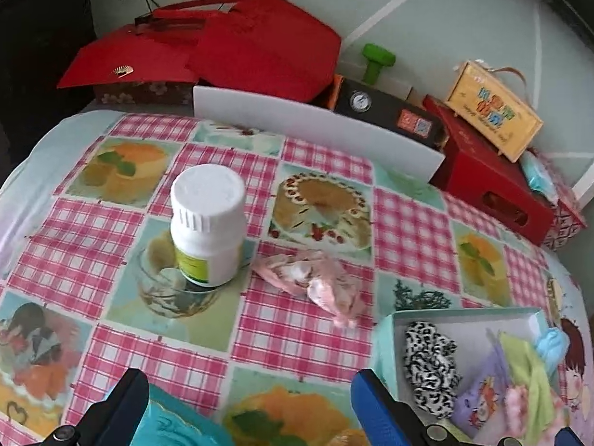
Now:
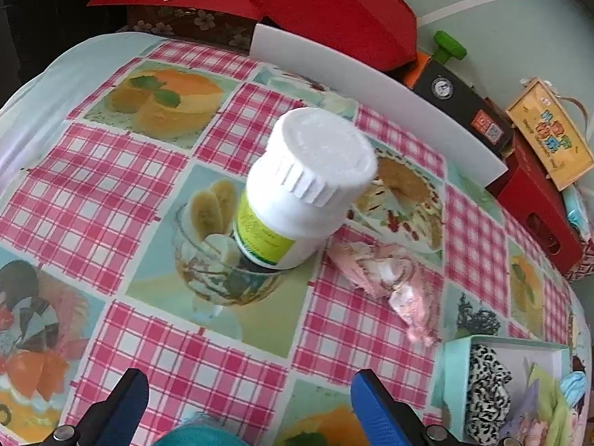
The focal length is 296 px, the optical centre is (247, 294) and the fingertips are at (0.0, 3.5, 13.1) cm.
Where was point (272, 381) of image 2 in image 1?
[216, 371]
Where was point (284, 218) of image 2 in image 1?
[193, 246]
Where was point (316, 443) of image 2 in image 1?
[259, 418]
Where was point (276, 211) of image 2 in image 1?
[187, 242]
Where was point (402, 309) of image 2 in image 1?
[319, 301]
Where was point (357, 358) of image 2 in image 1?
[289, 347]
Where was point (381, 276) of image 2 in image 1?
[293, 276]
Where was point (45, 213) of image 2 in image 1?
[45, 268]
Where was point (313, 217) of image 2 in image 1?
[208, 241]
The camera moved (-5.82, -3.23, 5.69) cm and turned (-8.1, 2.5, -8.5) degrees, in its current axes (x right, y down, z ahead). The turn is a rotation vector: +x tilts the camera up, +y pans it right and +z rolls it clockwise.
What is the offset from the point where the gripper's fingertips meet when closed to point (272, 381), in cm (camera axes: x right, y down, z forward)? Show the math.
In image 1: (216, 371)
Lens distortion: small
Corrected for the turn = (216, 371) rotated by (8.1, -2.5, 8.5) degrees = (196, 322)
Shift in x = 196 − 272 = -76 px
Pixels from centre = 196 − 247 = -51 px
Depth = (focal length × move right − pixels from centre × move ahead) / shift = (296 × (-5.82) − (-51) × 5.69) / (-76) = (-1722.72 − (-290.19)) / (-76) = -1432.53 / (-76) = 18.8 cm
Right of the camera ≈ 1.6 cm
Down from the camera ≈ 5.7 cm
Offset = (right, down, depth) − fingertips = (1.6, 5.7, 18.8) − (0.0, 3.5, 13.1) = (1.6, 2.2, 5.7) cm
Between the fingers? no
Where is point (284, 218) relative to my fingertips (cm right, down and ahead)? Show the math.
In image 1: (193, 246)
Lens distortion: small
Corrected for the turn = (193, 246) rotated by (8.1, -2.5, 8.5) degrees = (189, 192)
Shift in x = 189 − 284 = -95 px
Pixels from centre = 189 − 247 = -58 px
Depth = (focal length × move right − pixels from centre × move ahead) / shift = (296 × (-5.82) − (-58) × 5.69) / (-95) = (-1722.72 − (-330.02)) / (-95) = -1392.7 / (-95) = 14.7 cm
Right of the camera = (x − centre x) × depth / focal length = (284 − 247) × 14.7 / 296 = 1.8 cm
Down from the camera = (y − centre y) × depth / focal length = (218 − 294) × 14.7 / 296 = -3.8 cm
Offset = (right, down, depth) − fingertips = (1.8, -3.8, 14.7) − (0.0, 3.5, 13.1) = (1.8, -7.3, 1.6) cm
Between the fingers? no
